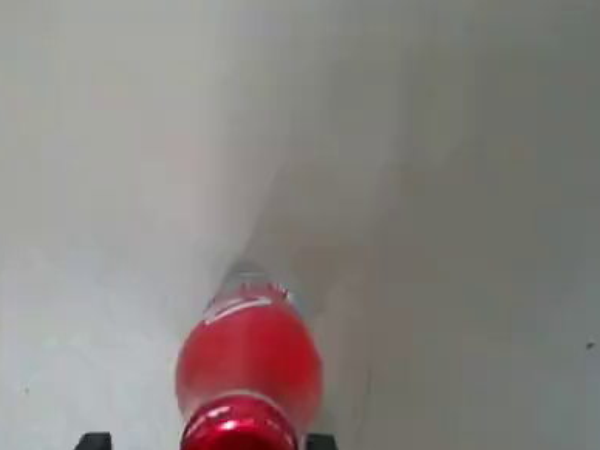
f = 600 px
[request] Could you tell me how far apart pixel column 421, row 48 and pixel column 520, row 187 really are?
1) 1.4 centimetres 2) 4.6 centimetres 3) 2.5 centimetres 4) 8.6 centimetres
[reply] 4) 8.6 centimetres
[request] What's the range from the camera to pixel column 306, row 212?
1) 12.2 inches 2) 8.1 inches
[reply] 1) 12.2 inches
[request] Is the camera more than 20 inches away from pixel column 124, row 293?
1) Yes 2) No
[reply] 2) No
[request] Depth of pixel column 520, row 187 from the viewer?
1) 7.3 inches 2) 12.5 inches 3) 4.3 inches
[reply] 2) 12.5 inches
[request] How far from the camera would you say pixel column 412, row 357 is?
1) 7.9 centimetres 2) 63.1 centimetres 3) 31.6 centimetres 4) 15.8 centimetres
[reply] 3) 31.6 centimetres
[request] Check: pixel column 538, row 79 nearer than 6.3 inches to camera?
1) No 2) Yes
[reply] 1) No
